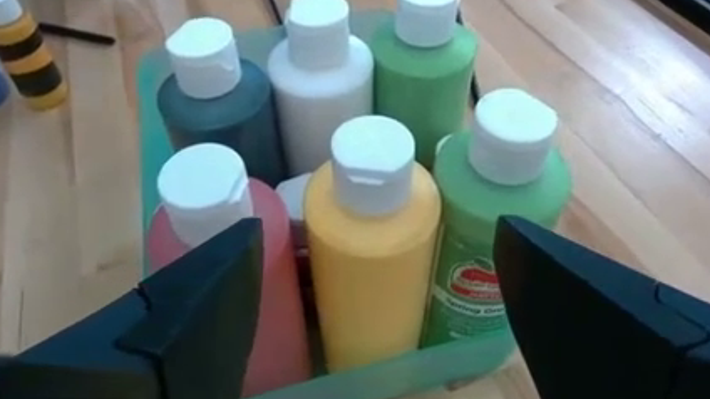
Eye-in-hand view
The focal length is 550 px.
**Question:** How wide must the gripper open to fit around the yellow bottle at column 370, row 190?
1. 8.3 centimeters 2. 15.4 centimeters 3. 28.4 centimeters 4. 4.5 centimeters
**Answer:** 4

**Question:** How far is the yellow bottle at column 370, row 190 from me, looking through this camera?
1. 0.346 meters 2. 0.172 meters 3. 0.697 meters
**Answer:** 2

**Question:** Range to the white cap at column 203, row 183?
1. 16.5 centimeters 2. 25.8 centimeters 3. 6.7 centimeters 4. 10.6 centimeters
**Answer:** 1

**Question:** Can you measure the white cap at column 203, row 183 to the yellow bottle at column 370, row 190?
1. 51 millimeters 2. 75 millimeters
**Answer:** 1

